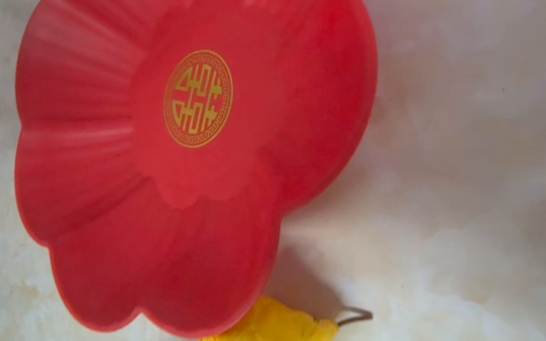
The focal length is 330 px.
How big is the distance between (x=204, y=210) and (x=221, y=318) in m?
0.08

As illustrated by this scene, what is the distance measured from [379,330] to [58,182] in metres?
0.22

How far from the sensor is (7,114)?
1.171 ft

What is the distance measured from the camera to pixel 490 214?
13.1cm

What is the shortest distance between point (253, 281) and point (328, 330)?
0.156ft

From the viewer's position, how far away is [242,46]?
0.655ft

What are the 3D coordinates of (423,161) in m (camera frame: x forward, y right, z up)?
(0.146, 0.067, 0.004)

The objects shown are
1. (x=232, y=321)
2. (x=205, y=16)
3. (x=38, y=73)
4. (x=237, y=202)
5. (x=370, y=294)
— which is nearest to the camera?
(x=232, y=321)

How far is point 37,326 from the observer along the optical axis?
0.29 m

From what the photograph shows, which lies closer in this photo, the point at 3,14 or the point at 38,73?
the point at 38,73

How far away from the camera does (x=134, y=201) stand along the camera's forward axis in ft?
0.72

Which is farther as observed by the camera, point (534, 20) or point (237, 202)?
point (237, 202)

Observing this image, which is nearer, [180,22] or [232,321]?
[232,321]

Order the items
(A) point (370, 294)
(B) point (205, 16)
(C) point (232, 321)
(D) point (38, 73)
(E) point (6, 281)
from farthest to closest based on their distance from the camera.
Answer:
(E) point (6, 281), (D) point (38, 73), (B) point (205, 16), (A) point (370, 294), (C) point (232, 321)

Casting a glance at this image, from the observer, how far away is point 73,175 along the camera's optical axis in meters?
0.23

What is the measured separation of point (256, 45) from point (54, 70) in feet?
0.51

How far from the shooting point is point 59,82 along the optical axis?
0.24 m

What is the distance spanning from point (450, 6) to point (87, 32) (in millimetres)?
234

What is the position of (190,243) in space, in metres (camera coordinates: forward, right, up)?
(0.181, -0.046, -0.038)

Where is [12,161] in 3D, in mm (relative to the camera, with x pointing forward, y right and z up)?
(343, -266, 7)

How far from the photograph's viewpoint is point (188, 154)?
216 millimetres

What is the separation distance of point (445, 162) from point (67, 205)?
0.22m

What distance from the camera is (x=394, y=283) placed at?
14.7 cm
